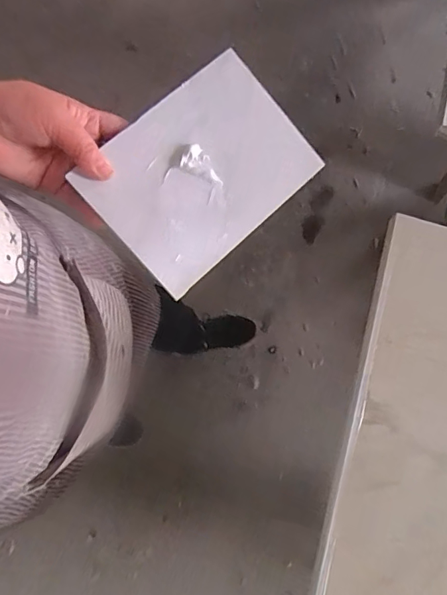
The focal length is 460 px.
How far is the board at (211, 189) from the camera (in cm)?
39.9
